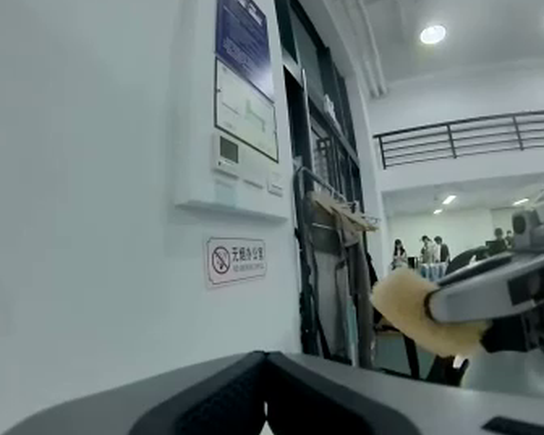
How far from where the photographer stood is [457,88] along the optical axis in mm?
3963

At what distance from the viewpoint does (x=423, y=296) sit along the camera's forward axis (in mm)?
171

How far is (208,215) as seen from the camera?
528 mm

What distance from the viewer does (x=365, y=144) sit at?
386.7cm

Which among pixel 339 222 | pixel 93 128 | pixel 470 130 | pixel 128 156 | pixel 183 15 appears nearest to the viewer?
pixel 93 128

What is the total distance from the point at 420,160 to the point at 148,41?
495.2 cm

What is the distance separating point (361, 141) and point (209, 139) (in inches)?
153.80

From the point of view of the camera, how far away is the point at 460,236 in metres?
4.976

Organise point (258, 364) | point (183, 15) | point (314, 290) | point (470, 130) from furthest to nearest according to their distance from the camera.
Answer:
point (470, 130) → point (314, 290) → point (183, 15) → point (258, 364)

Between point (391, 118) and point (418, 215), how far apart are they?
240.5 cm

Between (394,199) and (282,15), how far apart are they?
413.5cm

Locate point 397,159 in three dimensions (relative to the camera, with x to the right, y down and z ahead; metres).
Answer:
(2.409, -1.140, 4.435)

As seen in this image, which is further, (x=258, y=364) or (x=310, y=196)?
(x=310, y=196)

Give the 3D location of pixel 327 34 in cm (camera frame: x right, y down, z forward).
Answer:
(82.7, -264.2, 309.1)

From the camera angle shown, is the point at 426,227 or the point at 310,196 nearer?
the point at 310,196

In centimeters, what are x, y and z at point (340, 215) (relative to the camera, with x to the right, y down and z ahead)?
(30.1, -0.9, 105.5)

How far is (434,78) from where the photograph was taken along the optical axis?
4183mm

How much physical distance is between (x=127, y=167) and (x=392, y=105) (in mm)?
5381

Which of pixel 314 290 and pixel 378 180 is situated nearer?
pixel 314 290

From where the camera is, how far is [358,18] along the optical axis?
2.977m

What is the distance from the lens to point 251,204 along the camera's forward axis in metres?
0.601

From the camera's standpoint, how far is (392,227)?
568.1 centimetres

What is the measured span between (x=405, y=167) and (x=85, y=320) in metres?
5.089
